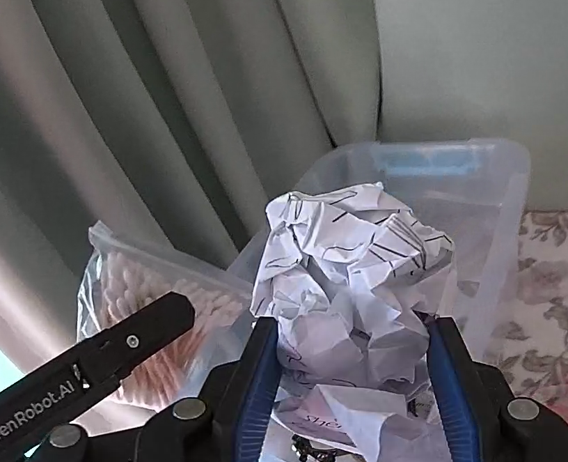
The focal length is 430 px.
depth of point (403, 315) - 11 centimetres
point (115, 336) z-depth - 15 centimetres
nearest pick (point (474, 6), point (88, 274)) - point (88, 274)
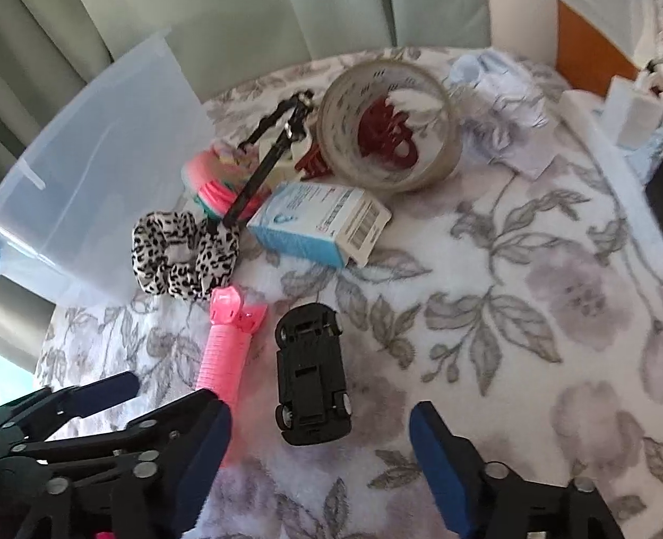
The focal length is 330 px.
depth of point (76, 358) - 25 centimetres
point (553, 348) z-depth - 14 centimetres
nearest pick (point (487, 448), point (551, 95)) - point (487, 448)
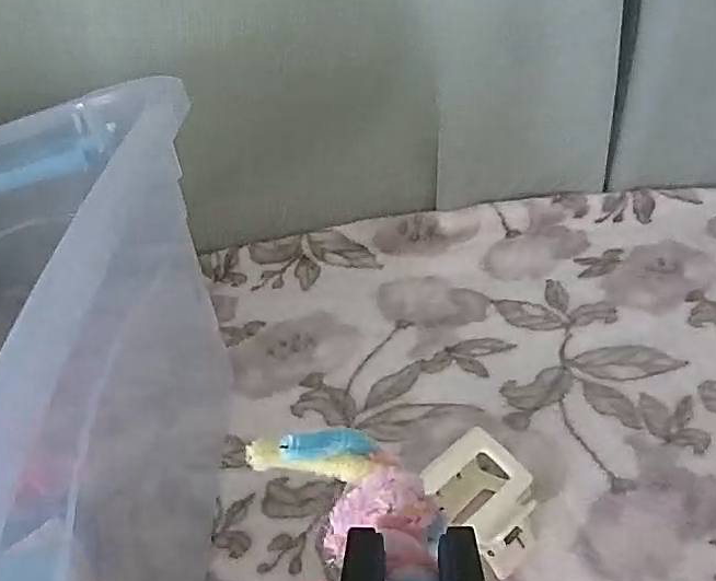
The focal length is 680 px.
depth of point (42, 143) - 29 centimetres
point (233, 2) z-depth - 32 centimetres
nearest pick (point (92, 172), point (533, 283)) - point (92, 172)
